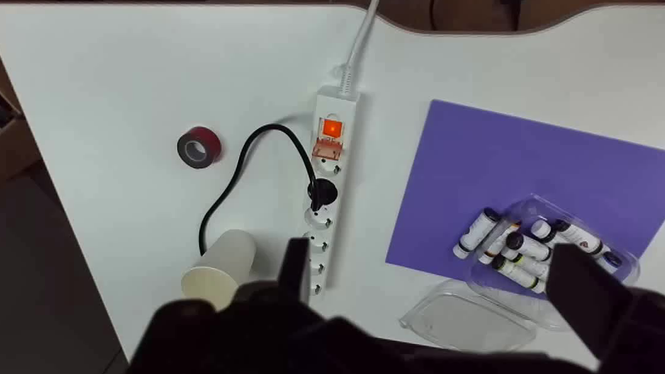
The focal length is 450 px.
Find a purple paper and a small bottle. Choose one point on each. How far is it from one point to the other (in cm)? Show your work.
Purple paper: pixel (495, 156), depth ~ 55.8 cm
Small bottle: pixel (482, 226), depth ~ 58.7 cm
Difference in the image plane ~ 8.9 cm
Depth difference = 58.7 - 55.8 = 2.9 cm
Distance = sqrt(difference in the image plane**2 + depth difference**2) = sqrt(8.9**2 + 2.9**2) = 9.4 cm
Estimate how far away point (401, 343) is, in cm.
75.9
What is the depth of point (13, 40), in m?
0.564
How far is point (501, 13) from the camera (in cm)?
119.9
